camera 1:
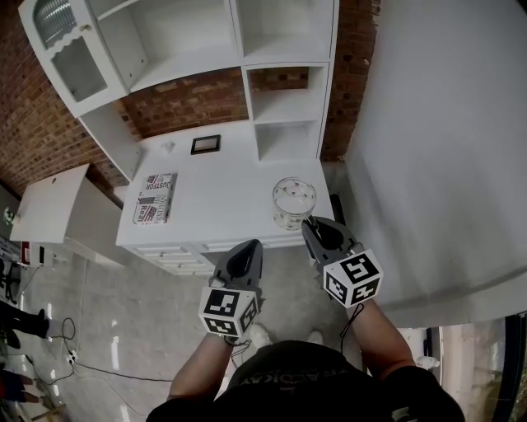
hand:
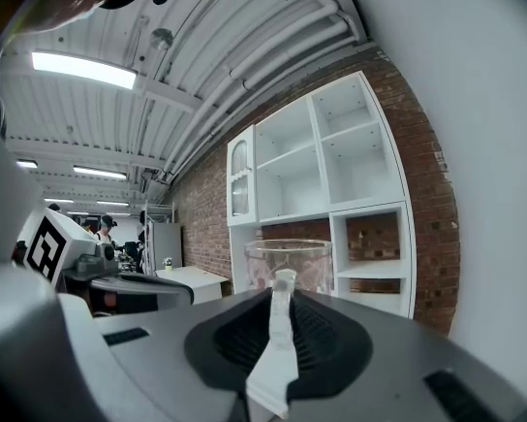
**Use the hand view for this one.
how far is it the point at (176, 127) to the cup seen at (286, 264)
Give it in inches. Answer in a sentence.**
The estimated distance from the cup seen at (286, 264) to the point at (176, 127) is 116.4 inches.

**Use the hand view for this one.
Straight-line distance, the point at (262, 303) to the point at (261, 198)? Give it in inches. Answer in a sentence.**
Between the point at (262, 303) and the point at (261, 198), the distance is 31.5 inches.

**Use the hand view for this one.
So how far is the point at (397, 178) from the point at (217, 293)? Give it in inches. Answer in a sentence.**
The direct distance between the point at (397, 178) and the point at (217, 293) works out to 69.4 inches.

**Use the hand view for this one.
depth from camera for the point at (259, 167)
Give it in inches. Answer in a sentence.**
The distance between the lens and the point at (259, 167) is 34.3 inches.

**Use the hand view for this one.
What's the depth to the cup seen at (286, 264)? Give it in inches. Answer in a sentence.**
The cup seen at (286, 264) lies at roughly 4.5 inches from the camera.

